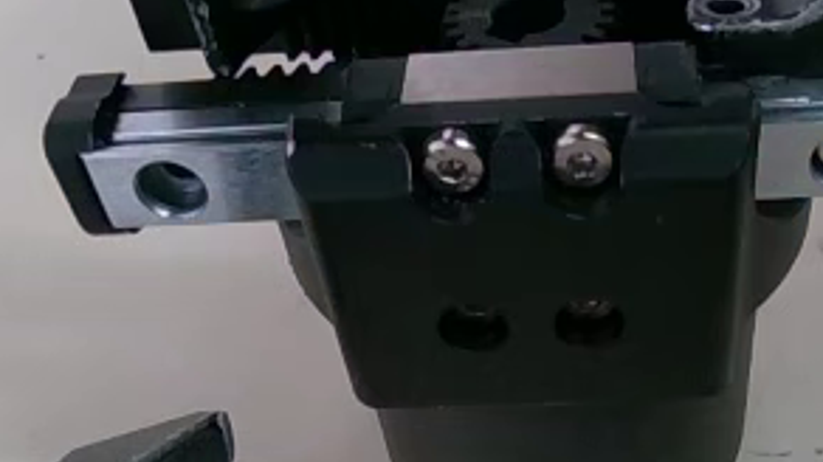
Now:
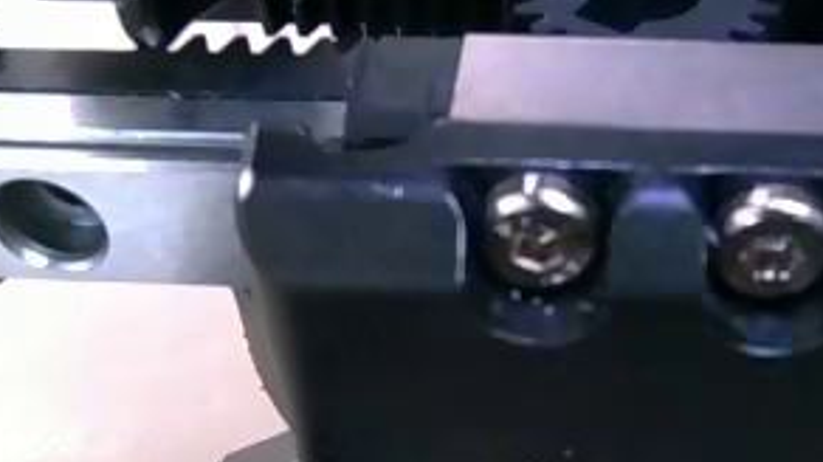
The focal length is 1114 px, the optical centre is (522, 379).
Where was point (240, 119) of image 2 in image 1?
[282, 115]
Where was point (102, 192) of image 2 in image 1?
[204, 166]
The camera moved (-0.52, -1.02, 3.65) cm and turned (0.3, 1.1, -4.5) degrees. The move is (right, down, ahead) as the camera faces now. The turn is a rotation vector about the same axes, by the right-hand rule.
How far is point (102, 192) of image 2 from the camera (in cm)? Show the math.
Match in image 1: (204, 166)
Lens distortion: small
Without the rotation = (204, 166) rotated by (-0.3, -1.1, 4.5) degrees = (199, 146)
Shift in x = 199 - 102 = 97 px
Pixels from centre = 199 - 522 = -323 px
Depth = (focal length × move right - pixels from centre × move ahead) / shift = (1114 × (-0.52) - (-323) × 3.65) / 97 = (-579.28 - (-1178.95)) / 97 = 599.67 / 97 = 6.2 cm
